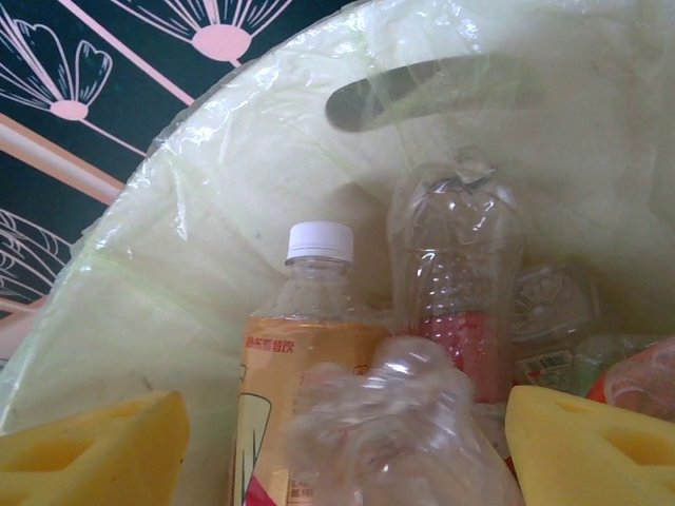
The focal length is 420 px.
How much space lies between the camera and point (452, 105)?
0.17 m

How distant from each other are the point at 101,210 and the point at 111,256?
328 millimetres

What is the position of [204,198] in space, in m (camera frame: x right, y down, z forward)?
(-0.063, -0.028, 0.196)

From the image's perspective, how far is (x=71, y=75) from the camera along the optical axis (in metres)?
0.32

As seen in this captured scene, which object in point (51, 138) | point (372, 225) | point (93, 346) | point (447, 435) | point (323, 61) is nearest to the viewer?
point (447, 435)

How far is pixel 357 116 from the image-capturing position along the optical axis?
18.3cm

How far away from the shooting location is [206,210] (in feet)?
0.66

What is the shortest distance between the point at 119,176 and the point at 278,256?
0.28 metres

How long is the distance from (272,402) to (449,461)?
6.6 centimetres

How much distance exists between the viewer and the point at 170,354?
20.3 centimetres

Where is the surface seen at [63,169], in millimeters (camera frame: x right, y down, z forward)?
(-269, -87, 406)

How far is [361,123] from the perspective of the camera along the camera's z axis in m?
0.19

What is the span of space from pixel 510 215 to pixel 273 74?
11.7cm

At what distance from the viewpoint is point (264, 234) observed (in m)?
0.22

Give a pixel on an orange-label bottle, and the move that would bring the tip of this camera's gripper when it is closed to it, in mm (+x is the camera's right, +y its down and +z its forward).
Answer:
[306,327], offset (-14, -7, 68)

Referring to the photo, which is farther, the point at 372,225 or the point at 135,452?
the point at 372,225

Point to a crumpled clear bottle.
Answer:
(396, 422)

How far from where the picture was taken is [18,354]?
168 millimetres

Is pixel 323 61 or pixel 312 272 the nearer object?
pixel 323 61
